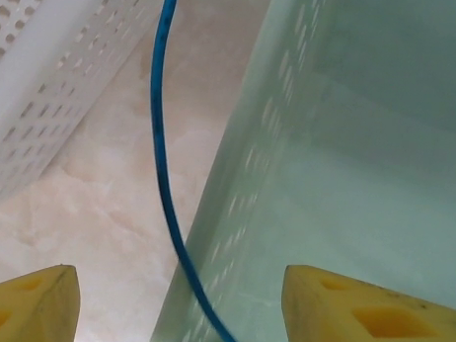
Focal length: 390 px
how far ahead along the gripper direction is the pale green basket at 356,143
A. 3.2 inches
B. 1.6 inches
A

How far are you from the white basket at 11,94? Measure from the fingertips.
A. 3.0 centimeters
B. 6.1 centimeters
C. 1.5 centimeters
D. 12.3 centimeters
B

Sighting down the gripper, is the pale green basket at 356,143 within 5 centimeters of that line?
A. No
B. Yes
A

